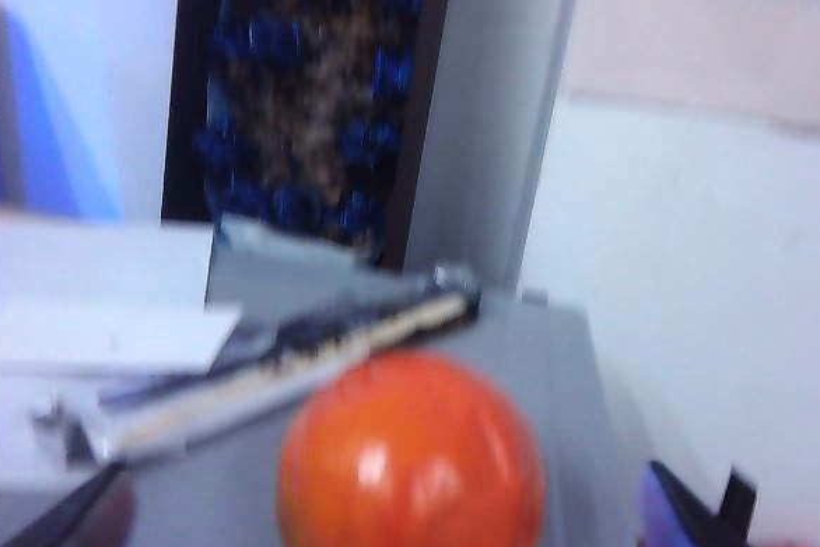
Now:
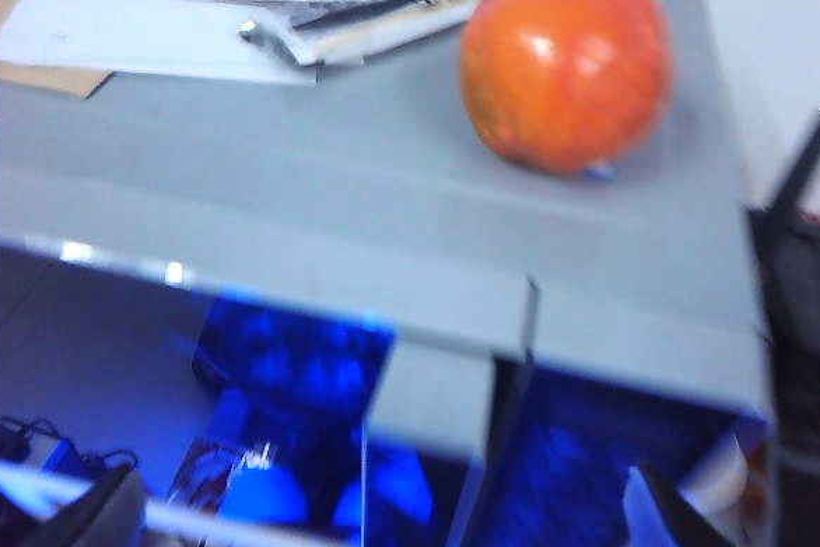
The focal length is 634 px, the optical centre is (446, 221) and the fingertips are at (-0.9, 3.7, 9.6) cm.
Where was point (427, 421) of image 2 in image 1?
out of view
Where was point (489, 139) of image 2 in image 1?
out of view
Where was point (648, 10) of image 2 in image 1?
[505, 424]
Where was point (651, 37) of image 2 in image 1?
[507, 461]
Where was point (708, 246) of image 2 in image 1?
out of view
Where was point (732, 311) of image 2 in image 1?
out of view
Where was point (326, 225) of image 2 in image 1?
out of view
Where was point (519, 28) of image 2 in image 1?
[343, 455]
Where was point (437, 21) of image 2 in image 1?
[284, 393]
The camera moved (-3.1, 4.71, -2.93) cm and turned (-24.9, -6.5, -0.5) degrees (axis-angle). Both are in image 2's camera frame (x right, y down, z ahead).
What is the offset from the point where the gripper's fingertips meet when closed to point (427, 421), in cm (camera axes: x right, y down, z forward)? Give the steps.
Same point in image 1: out of view, so can't triangulate
Depth by eye ≈ 18.7 cm
Right of the camera = (x - centre x) * depth / focal length = (427 - 446) * 18.7 / 634 = -0.6 cm
Down from the camera = (y - centre y) * depth / focal length = (421 - 221) * 18.7 / 634 = 5.9 cm
From the fingertips = (right, down, depth) - fingertips = (-0.6, 5.9, 18.7) - (-0.9, 3.7, 9.6) = (0.3, 2.2, 9.1) cm
Between the fingers? no
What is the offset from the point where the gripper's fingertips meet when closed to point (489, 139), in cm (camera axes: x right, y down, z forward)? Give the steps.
Same point in image 1: out of view, so can't triangulate
Depth by eye ≈ 23.3 cm
Right of the camera = (x - centre x) * depth / focal length = (489 - 446) * 23.3 / 634 = 1.6 cm
Down from the camera = (y - centre y) * depth / focal length = (139 - 221) * 23.3 / 634 = -3.0 cm
From the fingertips = (right, down, depth) - fingertips = (1.6, -3.0, 23.3) - (-0.9, 3.7, 9.6) = (2.5, -6.7, 13.7) cm
Between the fingers? no
